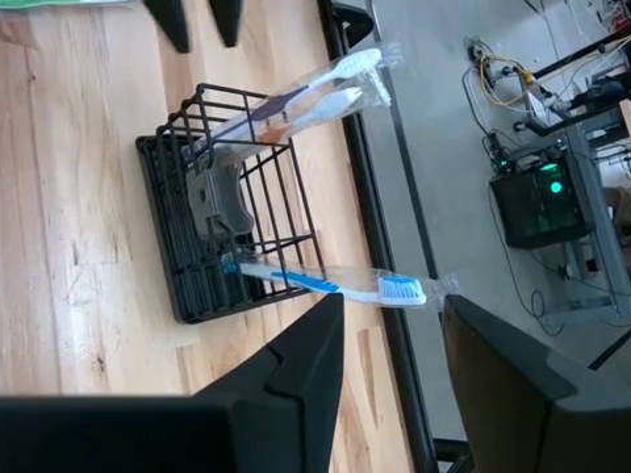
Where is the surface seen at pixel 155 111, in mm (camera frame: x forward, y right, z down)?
(382, -137, -108)

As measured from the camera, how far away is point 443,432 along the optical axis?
1.830 meters

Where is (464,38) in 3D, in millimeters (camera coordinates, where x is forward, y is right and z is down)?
(3122, 1122, -1487)

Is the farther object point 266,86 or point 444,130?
point 444,130

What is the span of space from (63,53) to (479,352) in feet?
1.255

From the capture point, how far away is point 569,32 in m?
4.387

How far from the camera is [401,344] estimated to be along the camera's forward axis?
1.621ft

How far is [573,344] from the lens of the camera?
302.9 cm

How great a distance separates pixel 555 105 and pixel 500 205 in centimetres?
123.9

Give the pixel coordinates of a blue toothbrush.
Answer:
(327, 287)

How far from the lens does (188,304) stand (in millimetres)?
340

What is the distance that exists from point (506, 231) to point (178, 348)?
2810 mm

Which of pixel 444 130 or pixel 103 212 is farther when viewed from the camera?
pixel 444 130

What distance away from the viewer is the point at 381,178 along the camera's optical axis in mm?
2026

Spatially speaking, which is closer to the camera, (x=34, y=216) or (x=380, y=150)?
(x=34, y=216)

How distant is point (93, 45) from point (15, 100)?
0.266ft

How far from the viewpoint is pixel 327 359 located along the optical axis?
0.076m

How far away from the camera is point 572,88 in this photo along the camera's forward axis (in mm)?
3343
